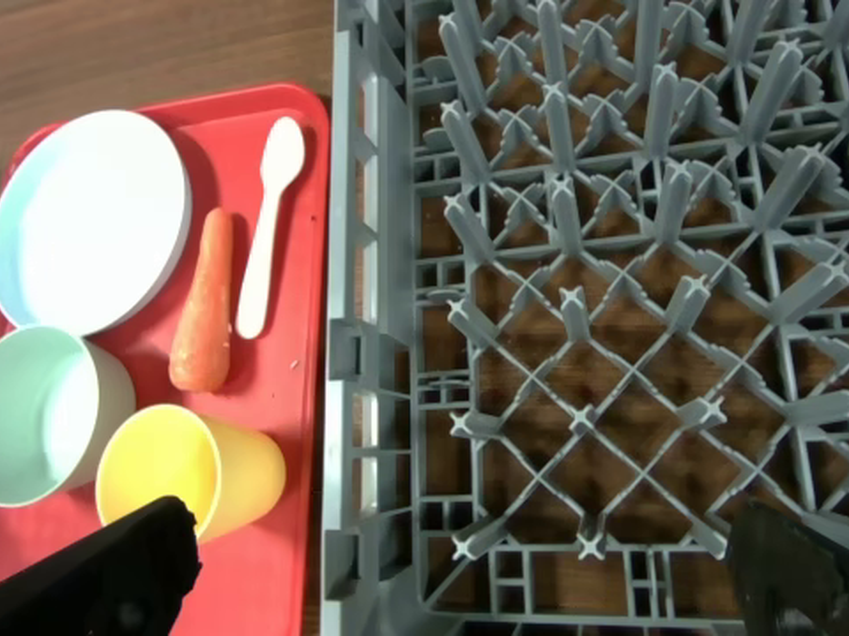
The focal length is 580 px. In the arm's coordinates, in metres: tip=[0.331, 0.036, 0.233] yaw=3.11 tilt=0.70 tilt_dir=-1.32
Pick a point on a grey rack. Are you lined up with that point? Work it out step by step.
Grey rack: at (812, 156)
Where the gripper would land if it went straight down: (555, 479)
Error right in the image ≈ 0.123 m
Error up in the image ≈ 0.144 m
Image right, in the arm's axes = (cos(yaw), sin(yaw)) = (cos(3.11), sin(3.11)) = (-1.000, 0.032)
Image up, in the arm's axes = (-sin(yaw), cos(yaw)) = (-0.032, -1.000)
Move = error right × image right + error up × image up = 0.123 × (-1.000, 0.032) + 0.144 × (-0.032, -1.000) = (-0.128, -0.140) m
Goal = tip + move = (0.331, 0.036) + (-0.128, -0.140) = (0.203, -0.104) m
Length of the move = √((-0.128)² + (-0.140)²) = 0.190 m
Lined up (within 0.02 m)? 0.190 ≥ 0.02, so no
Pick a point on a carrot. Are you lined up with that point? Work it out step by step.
Carrot: at (200, 350)
Where the gripper would land if it went straight down: (555, 479)
Error right in the image ≈ -0.222 m
Error up in the image ≈ 0.076 m
Image right, in the arm's axes = (cos(yaw), sin(yaw)) = (cos(3.11), sin(3.11)) = (-1.000, 0.032)
Image up, in the arm's axes = (-sin(yaw), cos(yaw)) = (-0.032, -1.000)
Move = error right × image right + error up × image up = -0.222 × (-1.000, 0.032) + 0.076 × (-0.032, -1.000) = (0.220, -0.083) m
Goal = tip + move = (0.331, 0.036) + (0.220, -0.083) = (0.551, -0.047) m
Length of the move = √(0.220² + (-0.083)²) = 0.235 m
Lined up (within 0.02 m)? 0.235 ≥ 0.02, so no
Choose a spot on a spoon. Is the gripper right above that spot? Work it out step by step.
Spoon: at (282, 159)
Where the gripper would land if it went straight down: (555, 479)
Error right in the image ≈ -0.186 m
Error up in the image ≈ 0.215 m
Image right, in the arm's axes = (cos(yaw), sin(yaw)) = (cos(3.11), sin(3.11)) = (-1.000, 0.032)
Image up, in the arm's axes = (-sin(yaw), cos(yaw)) = (-0.032, -1.000)
Move = error right × image right + error up × image up = -0.186 × (-1.000, 0.032) + 0.215 × (-0.032, -1.000) = (0.179, -0.221) m
Goal = tip + move = (0.331, 0.036) + (0.179, -0.221) = (0.510, -0.185) m
Length of the move = √(0.179² + (-0.221)²) = 0.284 m
Lined up (within 0.02 m)? 0.284 ≥ 0.02, so no
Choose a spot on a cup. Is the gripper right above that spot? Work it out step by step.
Cup: at (46, 403)
Where the gripper would land if it went straight down: (555, 479)
Error right in the image ≈ -0.368 m
Error up in the image ≈ 0.045 m
Image right, in the arm's axes = (cos(yaw), sin(yaw)) = (cos(3.11), sin(3.11)) = (-1.000, 0.032)
Image up, in the arm's axes = (-sin(yaw), cos(yaw)) = (-0.032, -1.000)
Move = error right × image right + error up × image up = -0.368 × (-1.000, 0.032) + 0.045 × (-0.032, -1.000) = (0.367, -0.057) m
Goal = tip + move = (0.331, 0.036) + (0.367, -0.057) = (0.698, -0.021) m
Length of the move = √(0.367² + (-0.057)²) = 0.371 m
Lined up (within 0.02 m)? 0.371 ≥ 0.02, so no
